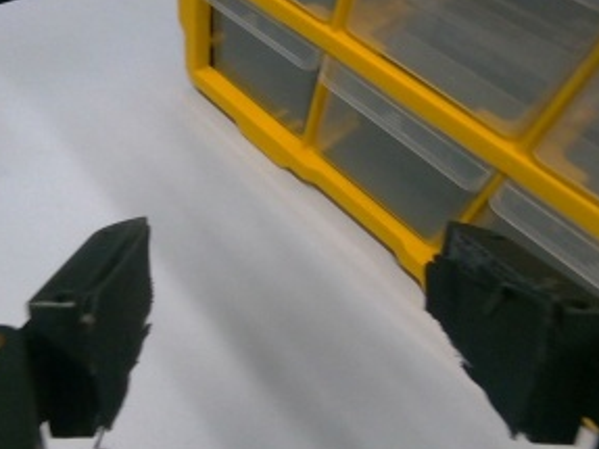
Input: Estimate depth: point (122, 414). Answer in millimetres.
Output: 236 millimetres.
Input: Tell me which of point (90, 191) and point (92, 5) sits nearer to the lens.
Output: Point (90, 191).
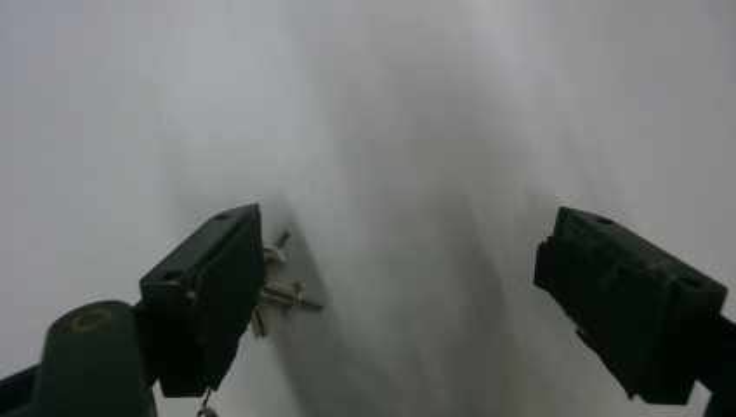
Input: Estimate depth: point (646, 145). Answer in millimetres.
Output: 130 millimetres.
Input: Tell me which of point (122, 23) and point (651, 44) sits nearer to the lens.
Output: Point (122, 23).
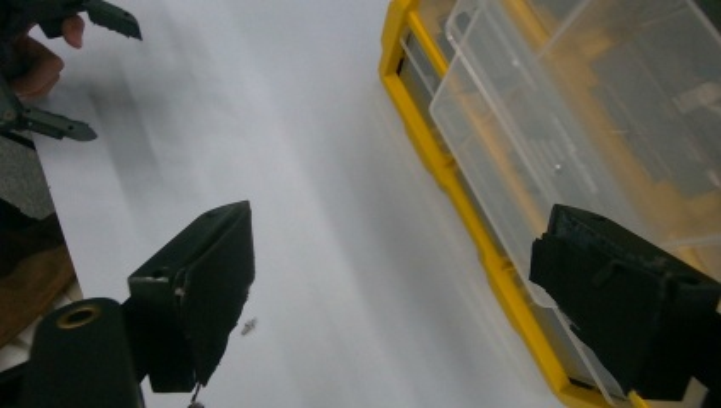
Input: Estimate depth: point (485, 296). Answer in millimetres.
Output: 386 millimetres.
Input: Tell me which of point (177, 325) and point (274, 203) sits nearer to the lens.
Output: Point (177, 325).
